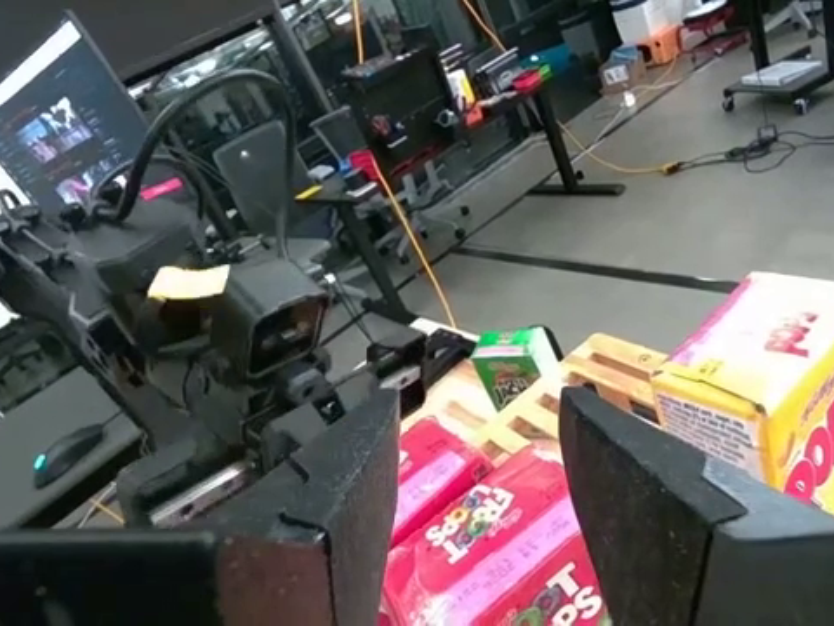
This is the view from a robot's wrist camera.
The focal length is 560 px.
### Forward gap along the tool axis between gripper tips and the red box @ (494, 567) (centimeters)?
2.9 cm

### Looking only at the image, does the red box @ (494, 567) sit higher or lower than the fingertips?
lower

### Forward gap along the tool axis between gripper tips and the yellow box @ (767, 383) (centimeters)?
5.8 cm

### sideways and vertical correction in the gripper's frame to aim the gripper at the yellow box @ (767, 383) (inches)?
3.7 in to the right / 1.0 in down

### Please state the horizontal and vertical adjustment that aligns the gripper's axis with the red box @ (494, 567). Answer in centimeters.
0.7 cm to the right / 6.9 cm down

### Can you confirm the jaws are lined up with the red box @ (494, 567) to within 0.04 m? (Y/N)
N

